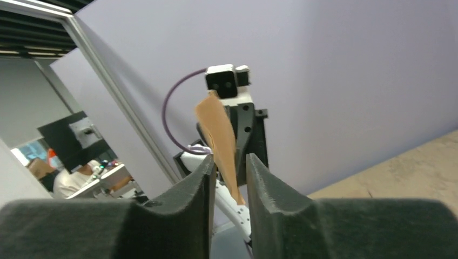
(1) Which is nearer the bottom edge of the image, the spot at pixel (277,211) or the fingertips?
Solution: The spot at pixel (277,211)
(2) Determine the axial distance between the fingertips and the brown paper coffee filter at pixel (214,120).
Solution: About 0.047 meters
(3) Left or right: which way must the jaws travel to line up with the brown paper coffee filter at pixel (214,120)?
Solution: Left
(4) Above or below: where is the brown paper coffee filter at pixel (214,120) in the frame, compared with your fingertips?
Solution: Above
